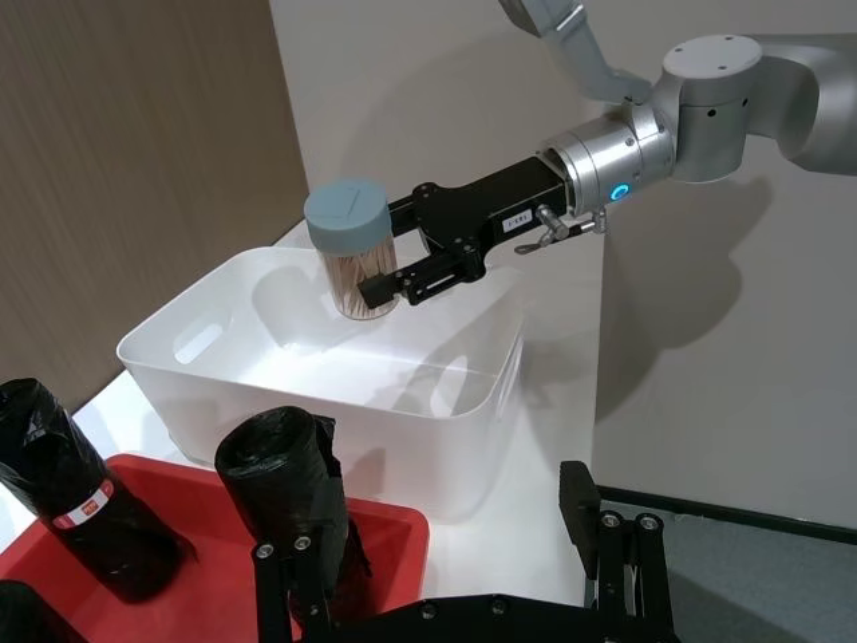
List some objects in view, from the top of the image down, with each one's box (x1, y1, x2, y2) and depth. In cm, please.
1. white plastic bin: [118, 248, 522, 520]; 50.4 cm
2. black plastic bag roll: [0, 379, 186, 603]; 27.9 cm
3. black plastic bag roll: [216, 407, 348, 595]; 23.0 cm
4. red plastic tray: [0, 454, 428, 643]; 34.4 cm

